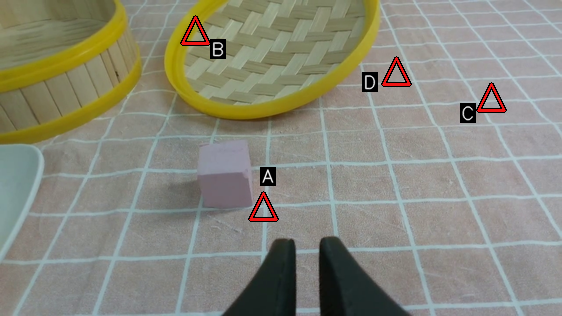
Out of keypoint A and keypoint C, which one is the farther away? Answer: Keypoint C
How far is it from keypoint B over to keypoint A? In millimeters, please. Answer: 231 millimeters
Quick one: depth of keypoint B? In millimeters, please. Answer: 412 millimeters
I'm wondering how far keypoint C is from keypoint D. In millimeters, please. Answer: 85 millimeters
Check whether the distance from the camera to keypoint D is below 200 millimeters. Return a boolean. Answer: False
